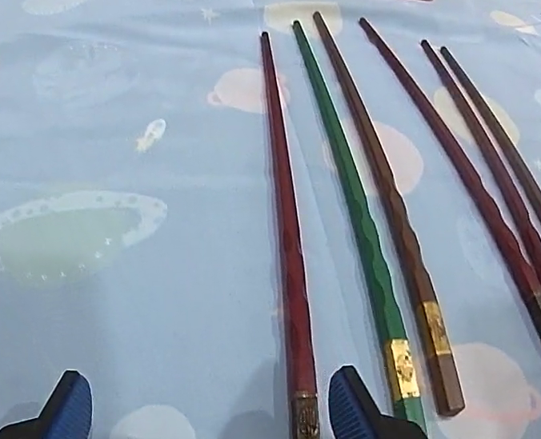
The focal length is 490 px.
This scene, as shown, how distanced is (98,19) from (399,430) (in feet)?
0.859

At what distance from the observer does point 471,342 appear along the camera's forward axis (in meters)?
0.161

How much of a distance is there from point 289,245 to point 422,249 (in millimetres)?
54

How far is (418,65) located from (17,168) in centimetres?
22.2

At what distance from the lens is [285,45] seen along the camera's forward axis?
0.261 metres

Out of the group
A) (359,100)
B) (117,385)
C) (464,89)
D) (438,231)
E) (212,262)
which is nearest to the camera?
(117,385)

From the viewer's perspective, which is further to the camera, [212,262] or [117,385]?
[212,262]

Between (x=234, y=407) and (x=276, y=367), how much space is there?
0.72 inches

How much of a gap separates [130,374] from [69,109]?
5.03 inches

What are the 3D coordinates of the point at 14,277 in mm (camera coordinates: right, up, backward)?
(-85, -19, -148)

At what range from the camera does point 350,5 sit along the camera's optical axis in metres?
0.306

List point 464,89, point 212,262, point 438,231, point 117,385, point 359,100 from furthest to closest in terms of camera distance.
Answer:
point 464,89, point 359,100, point 438,231, point 212,262, point 117,385

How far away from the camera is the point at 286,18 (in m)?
0.280

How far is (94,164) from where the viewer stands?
0.607 feet

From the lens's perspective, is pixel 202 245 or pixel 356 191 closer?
pixel 202 245

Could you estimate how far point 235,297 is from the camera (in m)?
0.158

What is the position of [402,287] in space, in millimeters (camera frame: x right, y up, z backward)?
(48, -24, -171)

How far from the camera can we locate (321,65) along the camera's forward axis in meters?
0.252

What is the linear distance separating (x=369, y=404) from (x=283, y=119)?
5.72 inches

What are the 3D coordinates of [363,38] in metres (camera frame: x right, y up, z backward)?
(0.058, 0.109, -0.280)

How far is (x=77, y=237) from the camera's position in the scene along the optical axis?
162 millimetres

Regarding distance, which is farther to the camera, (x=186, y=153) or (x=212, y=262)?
(x=186, y=153)

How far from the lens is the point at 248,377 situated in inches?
5.56
